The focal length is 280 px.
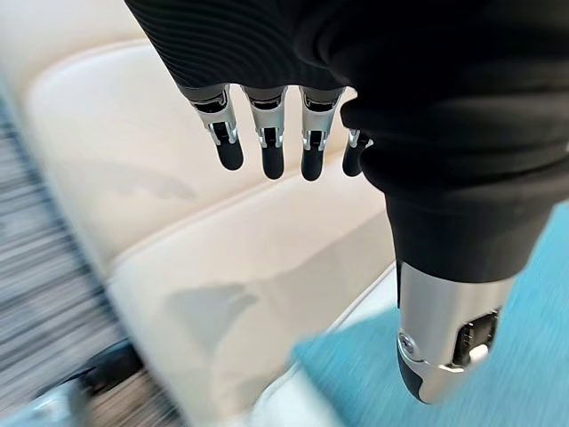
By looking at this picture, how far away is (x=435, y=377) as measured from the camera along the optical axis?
0.261 ft

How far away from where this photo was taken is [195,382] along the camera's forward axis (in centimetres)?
27.4

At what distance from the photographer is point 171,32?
2.68 inches

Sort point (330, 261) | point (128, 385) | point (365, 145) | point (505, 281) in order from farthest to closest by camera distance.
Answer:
point (128, 385)
point (330, 261)
point (365, 145)
point (505, 281)

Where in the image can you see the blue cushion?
[498, 374]

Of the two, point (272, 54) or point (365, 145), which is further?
point (365, 145)

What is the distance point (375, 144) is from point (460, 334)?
2.04 inches

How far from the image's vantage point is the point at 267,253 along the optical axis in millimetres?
303

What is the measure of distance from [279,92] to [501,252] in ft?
0.364

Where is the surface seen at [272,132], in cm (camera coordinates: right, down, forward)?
(-1.1, -5.6, 16.3)

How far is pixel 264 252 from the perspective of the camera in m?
0.302

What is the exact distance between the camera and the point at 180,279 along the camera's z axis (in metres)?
0.266

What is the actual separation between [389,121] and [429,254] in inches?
1.24

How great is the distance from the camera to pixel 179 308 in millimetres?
266

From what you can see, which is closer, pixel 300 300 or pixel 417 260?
pixel 417 260

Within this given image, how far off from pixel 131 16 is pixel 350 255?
35.8 centimetres

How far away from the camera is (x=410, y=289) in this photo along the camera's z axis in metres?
0.075

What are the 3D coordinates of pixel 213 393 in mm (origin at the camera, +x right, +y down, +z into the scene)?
(-75, 160, 272)
